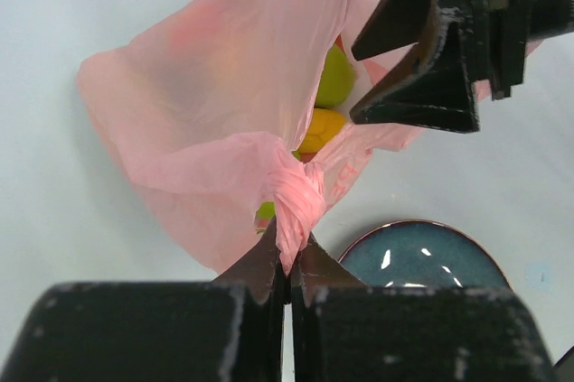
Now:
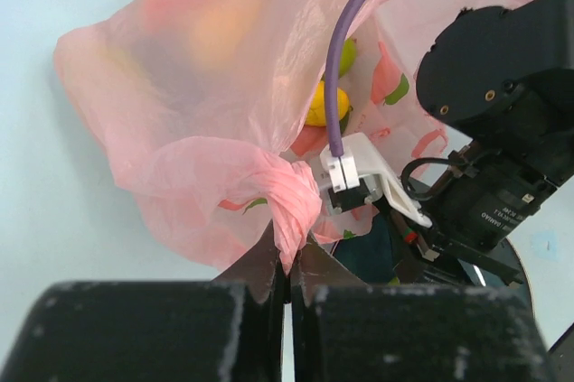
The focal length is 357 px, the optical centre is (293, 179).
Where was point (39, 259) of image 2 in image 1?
[55, 271]
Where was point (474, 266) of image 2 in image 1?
hidden
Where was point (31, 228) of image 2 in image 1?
[49, 241]
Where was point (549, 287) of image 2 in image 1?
[541, 318]
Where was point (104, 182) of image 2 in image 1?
[118, 200]
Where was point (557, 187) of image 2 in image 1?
moved
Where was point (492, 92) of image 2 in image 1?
moved
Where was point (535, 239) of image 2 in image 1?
[530, 270]
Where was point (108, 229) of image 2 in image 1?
[121, 245]
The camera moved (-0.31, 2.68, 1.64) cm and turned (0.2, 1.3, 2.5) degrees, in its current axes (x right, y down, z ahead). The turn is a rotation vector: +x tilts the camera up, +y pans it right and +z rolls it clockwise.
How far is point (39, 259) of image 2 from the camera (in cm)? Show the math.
Same point in image 1: (55, 271)
Lens distortion: small
Without the rotation = (55, 271) rotated by (-0.2, -1.3, -2.5) degrees = (47, 284)
Shift in y = 284 − 259 = 25 px
Pixels from centre = 284 − 179 = 105 px
Depth = (focal length × move down − pixels from centre × move ahead) / shift = (357 × 2.68 − 105 × 1.64) / 25 = (956.76 − 172.2) / 25 = 784.56 / 25 = 31.4 cm
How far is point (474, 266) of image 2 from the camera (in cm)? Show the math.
Same point in image 1: hidden, so can't triangulate
Estimated depth ≈ 21.8 cm
